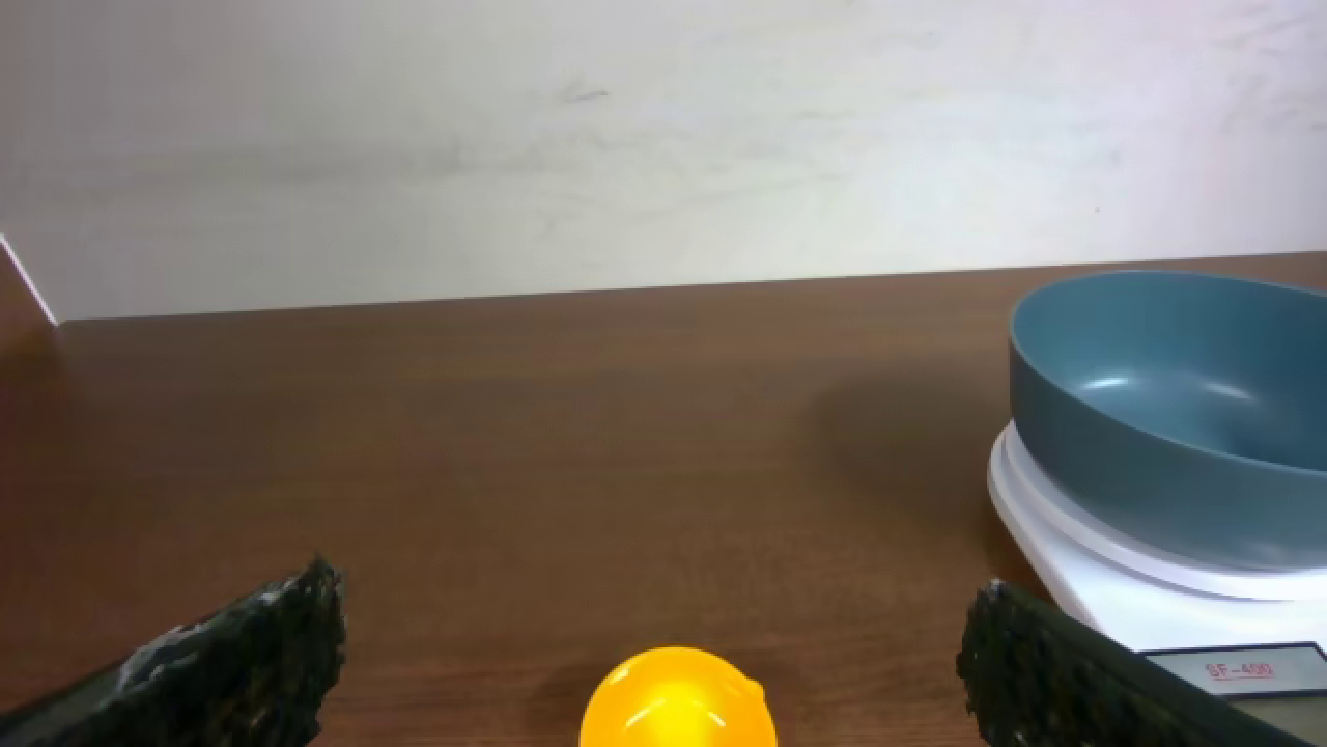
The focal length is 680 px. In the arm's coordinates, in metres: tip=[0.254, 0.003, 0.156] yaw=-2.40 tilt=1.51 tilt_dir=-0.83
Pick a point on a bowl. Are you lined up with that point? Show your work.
Bowl: pixel (1168, 362)
Spot straight below the gripper: below the picture
Error right in the picture ≈ 0.261 m
Error up in the picture ≈ 0.244 m
Picture right, in the arm's axes = (cos(yaw), sin(yaw)) = (cos(-2.40), sin(-2.40)) = (-0.737, -0.675)
Picture up, in the arm's axes = (-sin(yaw), cos(yaw)) = (0.675, -0.737)
Move = error right × picture right + error up × picture up = 0.261 × (-0.737, -0.675) + 0.244 × (0.675, -0.737) = (-0.028, -0.356) m
Goal = tip + move = (0.254, 0.003) + (-0.028, -0.356) = (0.226, -0.353) m
Length of the move = √((-0.028)² + (-0.356)²) = 0.357 m
Lined up (within 0.02 m)? 0.357 ≥ 0.02, so no
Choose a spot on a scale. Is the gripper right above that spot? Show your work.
Scale: pixel (1224, 623)
Spot straight below the gripper: below the picture
Error right in the picture ≈ 0.210 m
Error up in the picture ≈ 0.110 m
Picture right, in the arm's axes = (cos(yaw), sin(yaw)) = (cos(-2.40), sin(-2.40)) = (-0.737, -0.675)
Picture up, in the arm's axes = (-sin(yaw), cos(yaw)) = (0.675, -0.737)
Move = error right × picture right + error up × picture up = 0.210 × (-0.737, -0.675) + 0.110 × (0.675, -0.737) = (-0.081, -0.223) m
Goal = tip + move = (0.254, 0.003) + (-0.081, -0.223) = (0.173, -0.220) m
Length of the move = √((-0.081)² + (-0.223)²) = 0.237 m
Lined up (within 0.02 m)? 0.237 ≥ 0.02, so no
